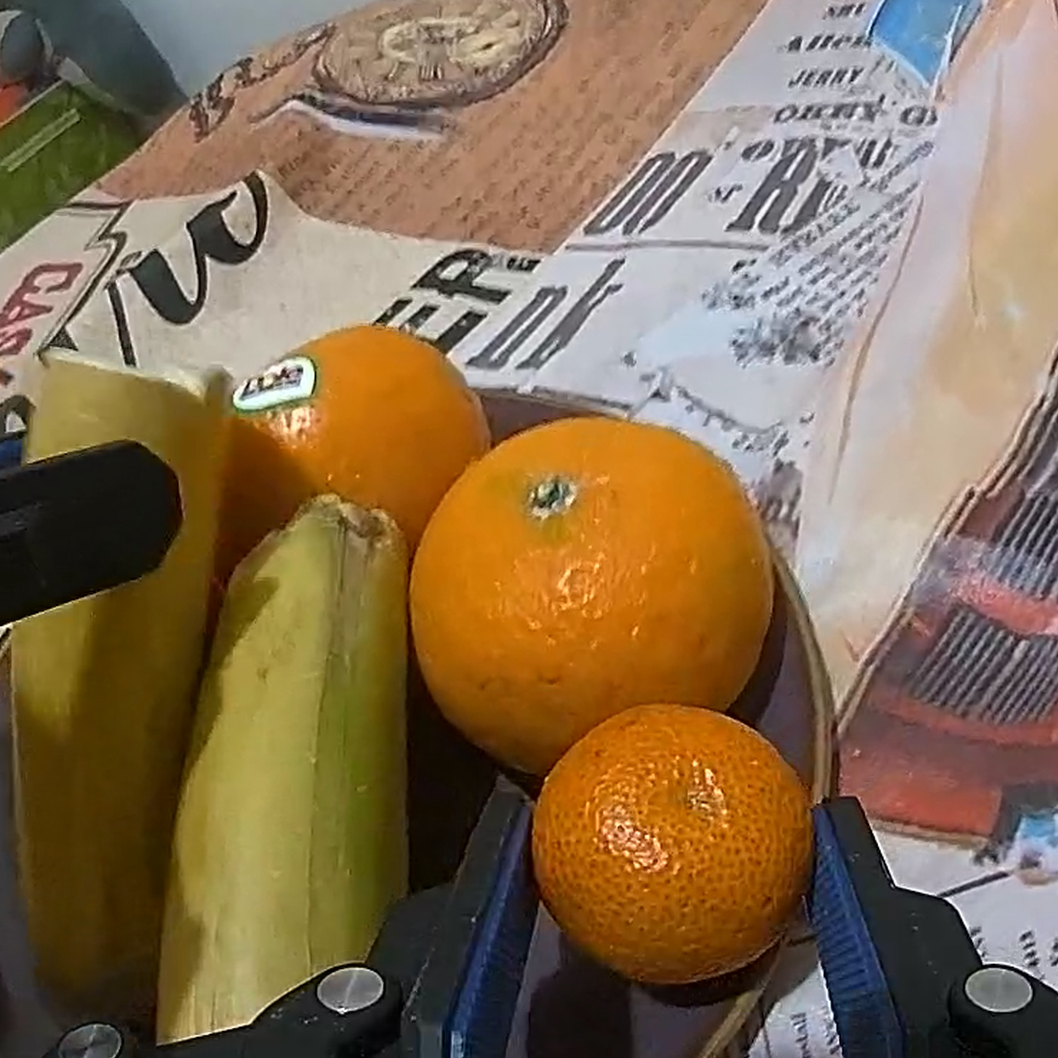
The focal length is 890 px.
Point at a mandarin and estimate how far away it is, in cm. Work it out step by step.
Position in the image: (591, 569)
Edges: (414, 643), (758, 520)
Size in the image = √((758 - 414)² + (643 - 520)²) = 365 px
Physical size ≈ 5.9 cm
Depth = focal length × physical size / size in the image = 890 × 5.9 / 365 = 14.4 cm
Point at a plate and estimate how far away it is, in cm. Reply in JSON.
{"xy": [606, 1052], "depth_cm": 11.8}
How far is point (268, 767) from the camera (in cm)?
11.2
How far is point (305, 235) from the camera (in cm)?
31.8
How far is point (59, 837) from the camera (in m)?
0.110
